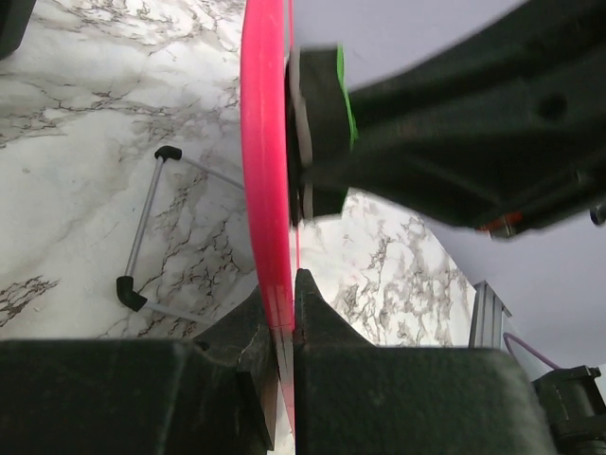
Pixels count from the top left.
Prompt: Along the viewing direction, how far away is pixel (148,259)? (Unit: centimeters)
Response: 28 cm

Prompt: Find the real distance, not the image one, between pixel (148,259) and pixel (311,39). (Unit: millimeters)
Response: 556 mm

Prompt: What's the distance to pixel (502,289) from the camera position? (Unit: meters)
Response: 0.72 m

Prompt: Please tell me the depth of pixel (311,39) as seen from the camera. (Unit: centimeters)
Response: 67 cm

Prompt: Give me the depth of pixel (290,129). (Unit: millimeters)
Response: 118 mm

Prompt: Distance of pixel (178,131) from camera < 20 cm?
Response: no

